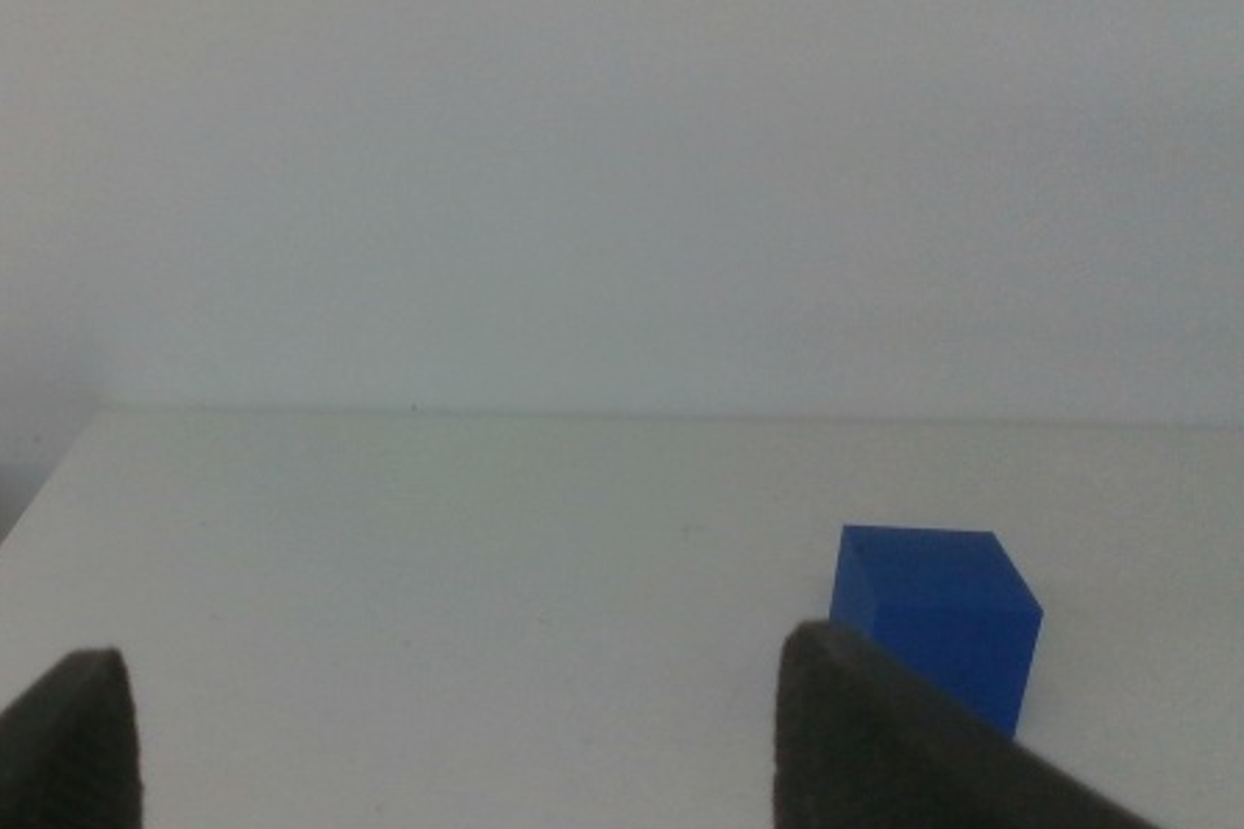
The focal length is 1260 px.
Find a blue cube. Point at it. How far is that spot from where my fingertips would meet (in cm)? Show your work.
Where the fingertips would meet: pixel (481, 715), depth ≈ 11.9 cm
Blue cube: pixel (936, 618), depth ≈ 38.8 cm
Forward = object depth - fingertip depth = 38.8 - 11.9 = 26.9 cm
Right of the fingertips ≈ 14.8 cm
Down from the fingertips ≈ 3.5 cm
Total distance = √(forward² + right² + down²) = √(26.9² + 14.8² + 3.5²) = 30.9 cm
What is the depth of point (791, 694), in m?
0.112
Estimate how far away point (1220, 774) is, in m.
0.399
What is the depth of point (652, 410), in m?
0.662
